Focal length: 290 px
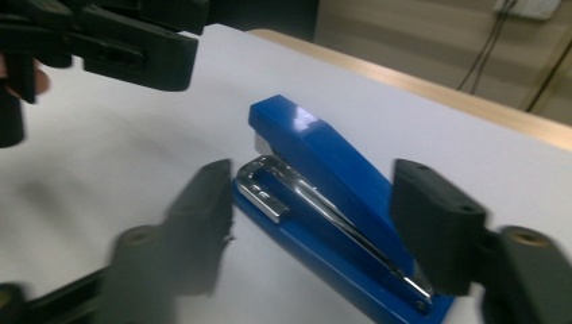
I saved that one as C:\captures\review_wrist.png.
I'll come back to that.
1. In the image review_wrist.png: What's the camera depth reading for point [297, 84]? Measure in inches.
I'd estimate 12.7 in.
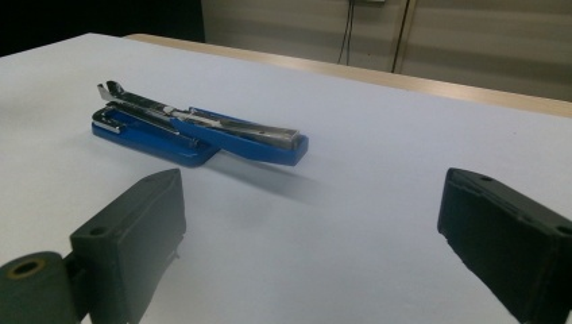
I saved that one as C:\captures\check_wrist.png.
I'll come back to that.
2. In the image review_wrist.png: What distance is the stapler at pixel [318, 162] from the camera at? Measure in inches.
The camera is 5.5 in from the stapler at pixel [318, 162].
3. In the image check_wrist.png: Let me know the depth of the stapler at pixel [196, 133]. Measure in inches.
9.1 in, roughly.
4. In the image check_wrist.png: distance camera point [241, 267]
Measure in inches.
The depth is 6.5 in.
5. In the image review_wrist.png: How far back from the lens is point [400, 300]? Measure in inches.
Looks like 5.0 in.
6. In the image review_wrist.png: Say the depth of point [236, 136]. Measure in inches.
About 9.4 in from the camera.
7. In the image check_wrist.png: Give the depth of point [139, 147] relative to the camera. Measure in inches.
Around 10.0 in.
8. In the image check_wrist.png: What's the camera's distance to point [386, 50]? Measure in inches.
I'd estimate 53.2 in.
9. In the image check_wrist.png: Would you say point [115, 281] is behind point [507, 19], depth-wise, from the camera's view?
no
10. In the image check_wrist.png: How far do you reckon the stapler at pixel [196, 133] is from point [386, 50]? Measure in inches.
52.5 in or so.
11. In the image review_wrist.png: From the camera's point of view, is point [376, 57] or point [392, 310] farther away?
Point [376, 57], it's more distant.
